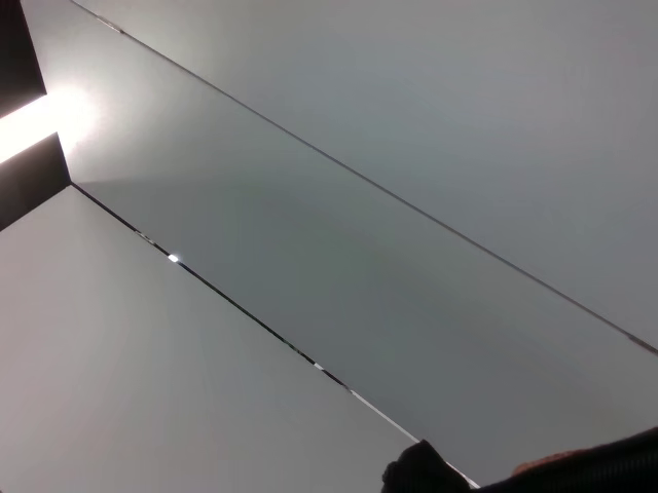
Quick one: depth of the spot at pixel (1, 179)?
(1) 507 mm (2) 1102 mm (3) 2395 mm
(3) 2395 mm
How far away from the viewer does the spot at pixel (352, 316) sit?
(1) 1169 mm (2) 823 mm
(2) 823 mm
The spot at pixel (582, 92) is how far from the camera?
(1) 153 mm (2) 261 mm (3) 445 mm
(3) 445 mm
